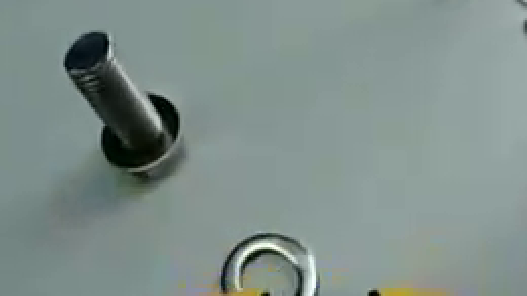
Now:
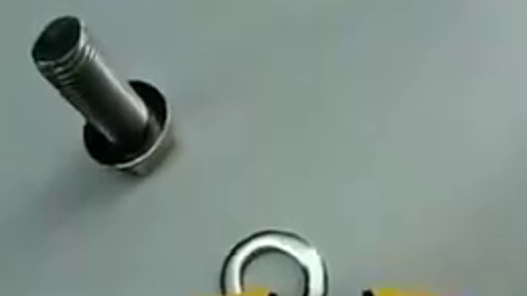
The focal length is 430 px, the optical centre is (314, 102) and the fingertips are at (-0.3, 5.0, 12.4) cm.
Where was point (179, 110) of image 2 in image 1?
[190, 125]
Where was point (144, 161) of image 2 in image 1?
[156, 166]
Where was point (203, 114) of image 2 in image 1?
[211, 128]
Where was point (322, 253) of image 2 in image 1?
[314, 257]
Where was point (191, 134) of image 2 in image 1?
[199, 147]
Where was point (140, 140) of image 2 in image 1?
[154, 147]
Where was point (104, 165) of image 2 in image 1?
[118, 168]
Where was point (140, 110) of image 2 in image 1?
[155, 120]
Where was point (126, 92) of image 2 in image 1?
[144, 103]
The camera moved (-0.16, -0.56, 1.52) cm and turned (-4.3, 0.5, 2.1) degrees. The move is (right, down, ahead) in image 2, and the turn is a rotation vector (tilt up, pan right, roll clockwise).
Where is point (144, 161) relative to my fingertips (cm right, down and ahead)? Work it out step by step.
Match in image 1: (156, 166)
Lens distortion: noticeable, but triangulation still works here
Corrected for the turn = (156, 166) rotated by (4.3, -0.5, -2.1) degrees = (155, 139)
Shift in y = 139 - 161 = -22 px
Pixels from centre = 139 - 102 = 37 px
Depth = (focal length × move down - pixels from centre × move ahead) / shift = (430 × (-0.56) - 37 × 1.52) / (-22) = (-240.8 - 56.24) / (-22) = -297.04 / (-22) = 13.5 cm
Right of the camera ≈ -5.7 cm
Down from the camera ≈ 1.9 cm
Offset = (right, down, depth) - fingertips = (-5.7, 1.9, 13.5) - (-0.3, 5.0, 12.4) = (-5.4, -3.1, 1.1) cm
Between the fingers? no
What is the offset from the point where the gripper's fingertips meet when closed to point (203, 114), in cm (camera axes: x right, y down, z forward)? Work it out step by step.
Match in image 1: (211, 128)
Lens distortion: small
Corrected for the turn = (211, 128) rotated by (4.3, -0.5, -2.1) degrees = (208, 100)
Shift in y = 100 - 114 = -14 px
Pixels from centre = 100 - 102 = -2 px
Depth = (focal length × move down - pixels from centre × move ahead) / shift = (430 × (-0.56) - (-2) × 1.52) / (-14) = (-240.8 - (-3.04)) / (-14) = -237.76 / (-14) = 17.0 cm
Right of the camera = (x - centre x) × depth / focal length = (203 - 314) × 17.0 / 430 = -4.4 cm
Down from the camera = (y - centre y) × depth / focal length = (114 - 102) × 17.0 / 430 = 0.5 cm
Offset = (right, down, depth) - fingertips = (-4.4, 0.5, 17.0) - (-0.3, 5.0, 12.4) = (-4.1, -4.5, 4.6) cm
Between the fingers? no
